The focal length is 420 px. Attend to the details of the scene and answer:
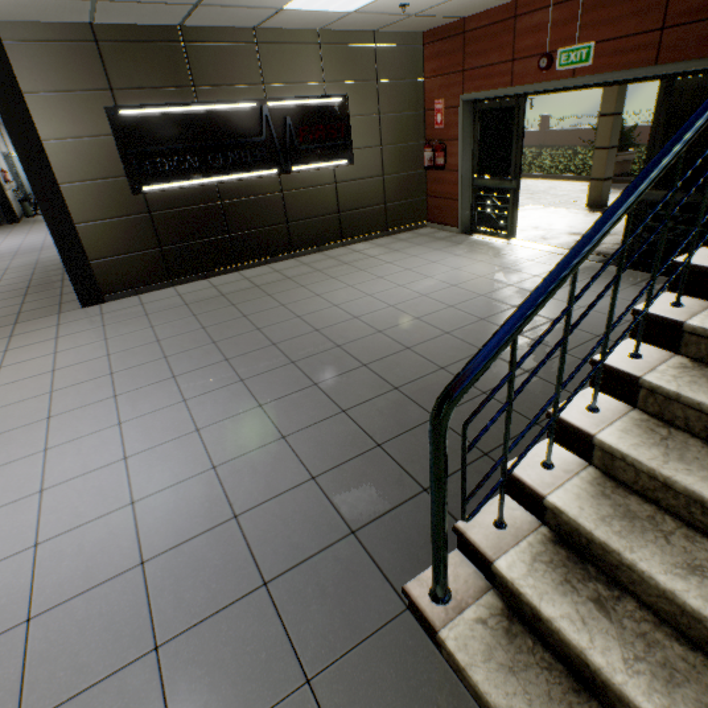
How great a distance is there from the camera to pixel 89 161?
18.2 ft

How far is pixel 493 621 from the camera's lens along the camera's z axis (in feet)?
5.48

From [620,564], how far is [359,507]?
133 cm

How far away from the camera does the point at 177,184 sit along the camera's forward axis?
6074 mm

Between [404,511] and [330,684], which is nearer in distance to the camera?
[330,684]

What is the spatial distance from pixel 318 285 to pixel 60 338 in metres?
3.21

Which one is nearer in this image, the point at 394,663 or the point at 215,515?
the point at 394,663

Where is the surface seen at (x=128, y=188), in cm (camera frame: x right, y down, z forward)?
(-306, -227, 587)

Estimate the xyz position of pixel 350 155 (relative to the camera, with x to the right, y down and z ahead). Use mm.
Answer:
(-42, -3428, 7201)

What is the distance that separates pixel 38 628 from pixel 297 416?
1.80 m

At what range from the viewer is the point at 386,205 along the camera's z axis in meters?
7.97

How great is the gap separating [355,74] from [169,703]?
7.84 meters

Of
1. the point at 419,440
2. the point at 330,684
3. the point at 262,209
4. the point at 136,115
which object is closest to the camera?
the point at 330,684

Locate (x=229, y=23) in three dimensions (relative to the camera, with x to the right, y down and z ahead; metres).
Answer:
(-1.62, -4.34, 5.52)

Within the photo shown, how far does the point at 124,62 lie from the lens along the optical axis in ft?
17.6

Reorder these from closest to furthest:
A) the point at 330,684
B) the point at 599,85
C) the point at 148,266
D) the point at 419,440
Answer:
the point at 330,684
the point at 419,440
the point at 599,85
the point at 148,266

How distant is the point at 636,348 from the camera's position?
192cm

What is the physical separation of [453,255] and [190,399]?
466 centimetres

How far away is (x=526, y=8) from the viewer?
543cm

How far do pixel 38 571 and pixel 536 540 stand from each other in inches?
99.7

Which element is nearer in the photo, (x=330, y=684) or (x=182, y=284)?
(x=330, y=684)

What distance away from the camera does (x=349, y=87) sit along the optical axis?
6821mm

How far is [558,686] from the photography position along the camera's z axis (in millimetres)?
1460
